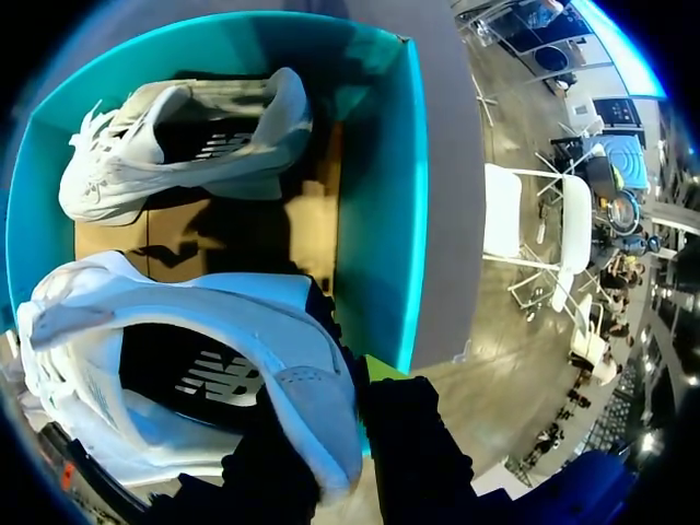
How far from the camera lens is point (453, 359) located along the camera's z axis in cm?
34.3

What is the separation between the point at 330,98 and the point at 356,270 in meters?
0.163

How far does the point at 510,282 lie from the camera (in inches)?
59.80

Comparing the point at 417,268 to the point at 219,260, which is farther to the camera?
the point at 219,260

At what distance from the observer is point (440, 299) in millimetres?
307

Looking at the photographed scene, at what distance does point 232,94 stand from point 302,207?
13.1 centimetres

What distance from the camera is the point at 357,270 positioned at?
0.616 feet

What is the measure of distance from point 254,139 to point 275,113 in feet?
0.068

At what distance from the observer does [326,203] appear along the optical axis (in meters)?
0.231

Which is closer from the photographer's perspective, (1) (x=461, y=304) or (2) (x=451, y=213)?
(2) (x=451, y=213)

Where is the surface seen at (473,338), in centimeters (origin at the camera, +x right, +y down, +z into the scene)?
(91.6, 51.9, 146.5)

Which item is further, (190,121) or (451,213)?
(451,213)

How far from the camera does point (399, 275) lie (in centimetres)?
12.6

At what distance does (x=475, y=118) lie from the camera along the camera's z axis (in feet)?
0.920

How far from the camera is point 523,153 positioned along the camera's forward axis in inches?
55.11

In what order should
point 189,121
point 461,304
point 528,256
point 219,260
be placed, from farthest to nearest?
point 528,256
point 461,304
point 219,260
point 189,121

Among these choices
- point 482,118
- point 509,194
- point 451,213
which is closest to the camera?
point 451,213

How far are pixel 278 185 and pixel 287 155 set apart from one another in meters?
0.052

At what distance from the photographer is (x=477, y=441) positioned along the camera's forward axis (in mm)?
1987

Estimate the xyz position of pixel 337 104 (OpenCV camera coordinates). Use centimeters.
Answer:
(-1.0, -16.0, 18.5)

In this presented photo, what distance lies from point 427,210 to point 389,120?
0.070 metres

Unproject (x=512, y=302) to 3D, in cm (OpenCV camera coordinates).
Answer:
(138.3, 29.2, 157.7)

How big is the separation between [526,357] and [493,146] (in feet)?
7.298
